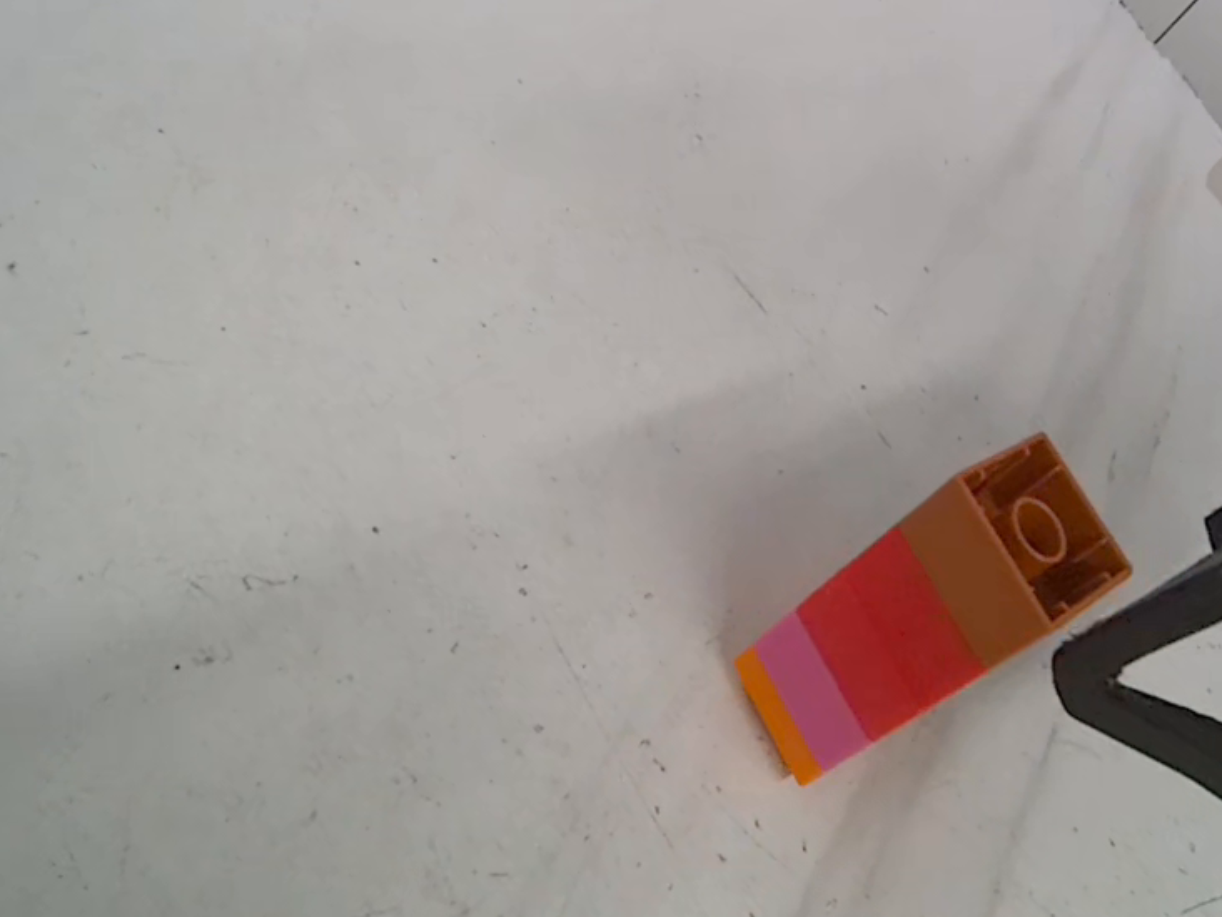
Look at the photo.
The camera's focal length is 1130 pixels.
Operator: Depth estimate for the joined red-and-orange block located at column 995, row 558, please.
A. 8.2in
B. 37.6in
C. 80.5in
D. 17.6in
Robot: A
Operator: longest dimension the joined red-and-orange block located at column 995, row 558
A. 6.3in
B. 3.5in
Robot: B
